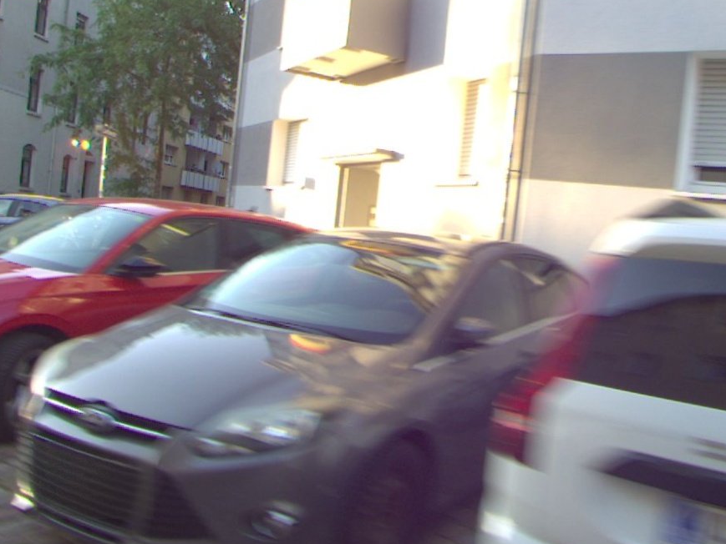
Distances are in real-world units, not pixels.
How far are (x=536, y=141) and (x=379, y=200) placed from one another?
214 inches

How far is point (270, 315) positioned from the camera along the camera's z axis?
4273 millimetres

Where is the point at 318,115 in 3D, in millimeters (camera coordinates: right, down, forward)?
(-757, -2692, 14807)

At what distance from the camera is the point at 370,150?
1266 cm

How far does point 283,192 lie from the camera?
16.1 m

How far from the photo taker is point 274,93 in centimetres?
1730

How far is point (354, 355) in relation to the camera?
3.66m

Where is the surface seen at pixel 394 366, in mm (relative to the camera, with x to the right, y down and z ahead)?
(146, 397, 3621)

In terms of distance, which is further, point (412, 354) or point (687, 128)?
point (687, 128)

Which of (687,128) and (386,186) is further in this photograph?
(386,186)

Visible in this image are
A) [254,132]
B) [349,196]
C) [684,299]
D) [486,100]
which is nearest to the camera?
[684,299]

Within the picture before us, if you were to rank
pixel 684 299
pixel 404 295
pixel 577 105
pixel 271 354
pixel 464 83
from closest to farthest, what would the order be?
pixel 684 299
pixel 271 354
pixel 404 295
pixel 577 105
pixel 464 83

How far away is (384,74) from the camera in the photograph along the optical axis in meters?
12.4

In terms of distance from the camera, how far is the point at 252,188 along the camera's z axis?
59.9ft

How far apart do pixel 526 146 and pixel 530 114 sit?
1.08 feet

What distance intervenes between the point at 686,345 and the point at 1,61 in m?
39.1

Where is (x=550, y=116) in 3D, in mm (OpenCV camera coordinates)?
(2012, -1600, 8630)

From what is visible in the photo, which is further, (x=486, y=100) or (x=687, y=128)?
(x=486, y=100)

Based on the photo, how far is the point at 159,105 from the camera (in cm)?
2358

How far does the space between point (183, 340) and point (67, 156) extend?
4306cm

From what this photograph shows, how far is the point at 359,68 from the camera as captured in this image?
1273 cm

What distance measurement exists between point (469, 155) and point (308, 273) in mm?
6331

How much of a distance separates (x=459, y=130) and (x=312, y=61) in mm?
2785
